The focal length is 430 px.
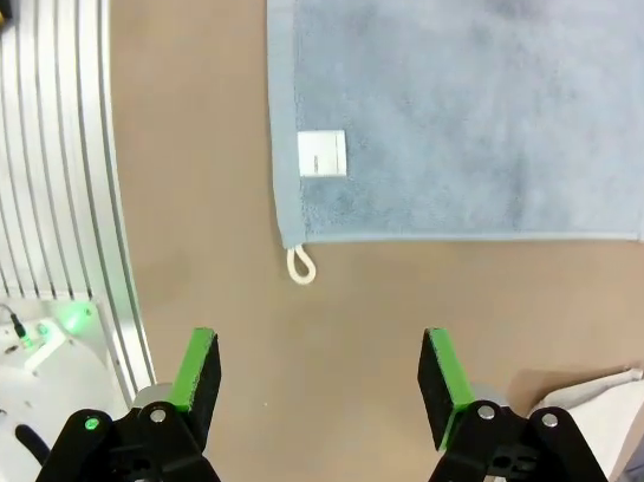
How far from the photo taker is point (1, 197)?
442mm

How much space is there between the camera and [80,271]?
0.474 m

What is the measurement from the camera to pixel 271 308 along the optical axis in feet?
1.106

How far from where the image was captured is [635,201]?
30.8 cm

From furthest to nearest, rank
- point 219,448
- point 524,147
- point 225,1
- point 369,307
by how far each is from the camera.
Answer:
1. point 219,448
2. point 369,307
3. point 524,147
4. point 225,1

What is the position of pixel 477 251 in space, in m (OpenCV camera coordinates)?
(0.123, 0.008, 0.322)

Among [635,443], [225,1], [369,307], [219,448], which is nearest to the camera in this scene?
[225,1]

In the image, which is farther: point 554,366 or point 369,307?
point 554,366

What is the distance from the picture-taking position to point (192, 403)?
10.6 centimetres

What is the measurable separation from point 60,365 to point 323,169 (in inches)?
16.32

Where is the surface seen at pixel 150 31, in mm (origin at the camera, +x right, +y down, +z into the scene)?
(-121, -149, 262)

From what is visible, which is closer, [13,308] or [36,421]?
[36,421]

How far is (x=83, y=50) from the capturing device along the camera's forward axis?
1.273ft

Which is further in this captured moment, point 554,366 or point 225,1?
point 554,366

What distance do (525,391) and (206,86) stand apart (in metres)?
0.394

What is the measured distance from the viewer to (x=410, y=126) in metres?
0.289

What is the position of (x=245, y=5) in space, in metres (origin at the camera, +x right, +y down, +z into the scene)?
(-0.051, -0.161, 0.259)

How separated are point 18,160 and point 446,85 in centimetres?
48.4

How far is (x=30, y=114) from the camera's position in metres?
0.409

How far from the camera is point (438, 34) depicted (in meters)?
0.267

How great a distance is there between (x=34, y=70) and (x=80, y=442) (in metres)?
0.484

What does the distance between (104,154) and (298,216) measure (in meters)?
0.265

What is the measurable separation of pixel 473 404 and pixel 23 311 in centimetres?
59.4
